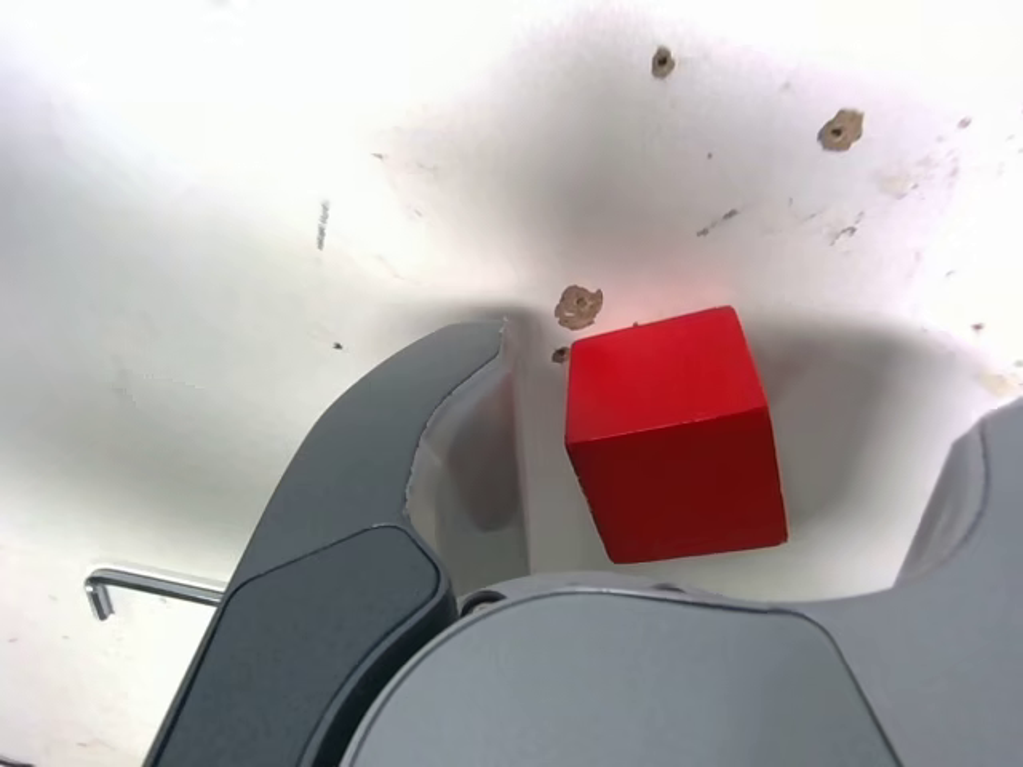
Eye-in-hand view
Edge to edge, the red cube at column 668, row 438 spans 4 cm.
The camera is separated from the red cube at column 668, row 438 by 12 cm.
